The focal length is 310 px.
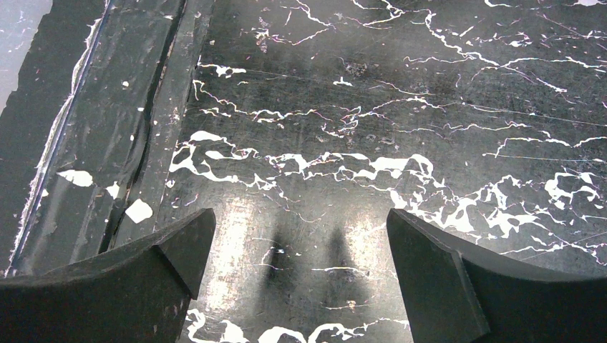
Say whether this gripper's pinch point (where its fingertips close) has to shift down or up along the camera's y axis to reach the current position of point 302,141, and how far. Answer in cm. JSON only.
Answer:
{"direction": "up", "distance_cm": 4.7}

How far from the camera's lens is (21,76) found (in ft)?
0.904

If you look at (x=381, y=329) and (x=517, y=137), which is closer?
(x=381, y=329)

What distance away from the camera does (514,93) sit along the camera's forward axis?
27.0 centimetres

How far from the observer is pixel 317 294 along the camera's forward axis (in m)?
0.234

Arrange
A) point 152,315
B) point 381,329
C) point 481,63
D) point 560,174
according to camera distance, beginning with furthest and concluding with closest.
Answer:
point 481,63, point 560,174, point 381,329, point 152,315

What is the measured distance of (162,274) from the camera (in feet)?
0.318

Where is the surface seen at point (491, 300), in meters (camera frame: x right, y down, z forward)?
(0.041, 0.027, 0.066)

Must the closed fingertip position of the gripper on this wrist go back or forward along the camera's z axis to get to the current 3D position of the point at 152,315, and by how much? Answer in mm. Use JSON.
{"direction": "back", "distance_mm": 59}

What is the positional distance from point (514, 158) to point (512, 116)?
0.125ft

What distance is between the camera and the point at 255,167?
0.257m

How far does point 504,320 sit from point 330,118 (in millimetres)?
219

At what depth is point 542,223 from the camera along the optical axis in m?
0.245

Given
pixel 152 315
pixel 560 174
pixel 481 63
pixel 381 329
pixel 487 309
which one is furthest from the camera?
pixel 481 63

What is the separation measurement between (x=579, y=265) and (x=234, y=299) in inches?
10.51

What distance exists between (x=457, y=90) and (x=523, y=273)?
24.1 cm

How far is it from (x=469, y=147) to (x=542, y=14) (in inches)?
6.12

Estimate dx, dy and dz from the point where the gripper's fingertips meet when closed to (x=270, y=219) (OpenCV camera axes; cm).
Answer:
(-2.4, 1.6, 9.8)

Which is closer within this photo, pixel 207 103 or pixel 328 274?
pixel 328 274

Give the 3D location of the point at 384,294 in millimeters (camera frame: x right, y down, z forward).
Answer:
(61, 91, 234)

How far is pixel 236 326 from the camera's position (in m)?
0.230

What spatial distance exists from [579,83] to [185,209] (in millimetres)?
357

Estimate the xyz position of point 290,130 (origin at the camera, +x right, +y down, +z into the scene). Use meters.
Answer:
(-0.011, -0.038, 0.264)

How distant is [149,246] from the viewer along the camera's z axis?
0.094 metres

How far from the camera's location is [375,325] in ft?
0.752

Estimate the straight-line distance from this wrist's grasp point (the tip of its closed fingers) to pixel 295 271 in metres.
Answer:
0.105

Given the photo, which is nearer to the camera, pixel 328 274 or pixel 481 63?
pixel 328 274
